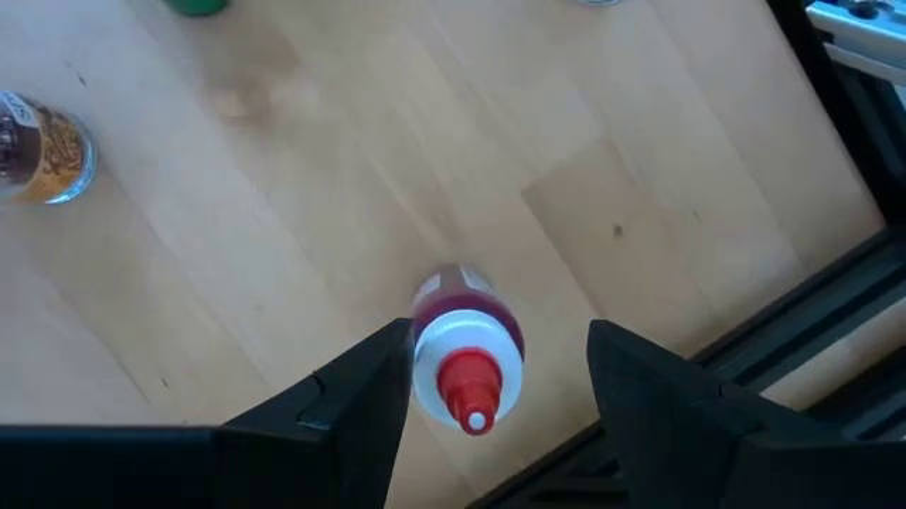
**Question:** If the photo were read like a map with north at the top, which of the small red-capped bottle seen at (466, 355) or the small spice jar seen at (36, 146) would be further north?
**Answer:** the small spice jar

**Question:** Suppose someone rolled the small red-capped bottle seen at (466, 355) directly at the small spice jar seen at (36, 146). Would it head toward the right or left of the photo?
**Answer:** left

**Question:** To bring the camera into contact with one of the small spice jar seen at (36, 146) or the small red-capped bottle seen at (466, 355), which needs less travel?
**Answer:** the small red-capped bottle

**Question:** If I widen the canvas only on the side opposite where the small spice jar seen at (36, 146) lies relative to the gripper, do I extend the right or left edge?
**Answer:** right

